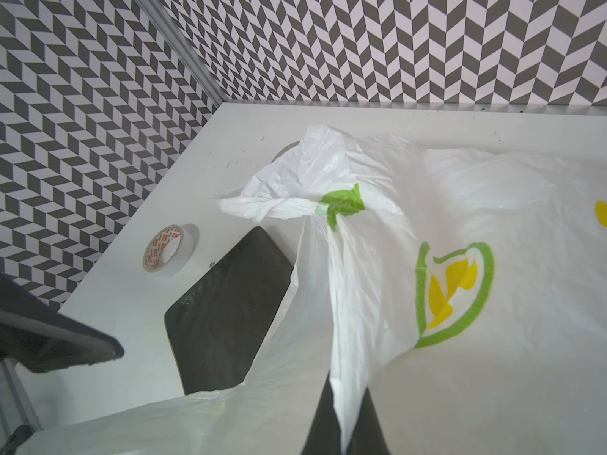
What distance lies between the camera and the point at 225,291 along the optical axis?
0.389 metres

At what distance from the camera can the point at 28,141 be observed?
0.534 meters

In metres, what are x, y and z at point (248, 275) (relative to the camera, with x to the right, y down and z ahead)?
(-0.079, 0.068, 0.385)

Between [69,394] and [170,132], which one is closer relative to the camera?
[69,394]

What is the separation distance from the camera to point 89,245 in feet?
2.070

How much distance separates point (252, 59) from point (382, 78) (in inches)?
11.66

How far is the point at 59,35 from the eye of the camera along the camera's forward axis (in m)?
0.536

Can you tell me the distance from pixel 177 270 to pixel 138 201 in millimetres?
314

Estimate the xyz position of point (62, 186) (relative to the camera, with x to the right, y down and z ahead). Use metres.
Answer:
(-0.494, -0.079, 0.579)

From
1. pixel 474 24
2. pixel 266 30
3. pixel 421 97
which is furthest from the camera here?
pixel 266 30

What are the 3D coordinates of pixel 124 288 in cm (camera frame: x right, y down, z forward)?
(-33.8, 11.0, 51.7)

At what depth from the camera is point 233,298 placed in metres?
0.376

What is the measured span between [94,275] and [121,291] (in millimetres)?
125

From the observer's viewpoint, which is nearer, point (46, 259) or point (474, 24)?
point (474, 24)

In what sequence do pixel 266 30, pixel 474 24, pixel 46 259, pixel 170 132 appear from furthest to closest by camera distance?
pixel 170 132 > pixel 46 259 > pixel 266 30 > pixel 474 24

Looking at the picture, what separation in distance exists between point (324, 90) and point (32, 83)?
0.539 metres

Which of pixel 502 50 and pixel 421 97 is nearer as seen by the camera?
pixel 502 50

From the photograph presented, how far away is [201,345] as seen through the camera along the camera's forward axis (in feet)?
1.189

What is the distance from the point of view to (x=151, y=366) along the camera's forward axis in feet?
1.293

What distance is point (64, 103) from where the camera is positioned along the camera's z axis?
22.06 inches

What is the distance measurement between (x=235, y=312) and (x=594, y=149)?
508 mm

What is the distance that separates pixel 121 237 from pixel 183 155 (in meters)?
0.235

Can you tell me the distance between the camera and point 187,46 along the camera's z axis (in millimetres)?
656
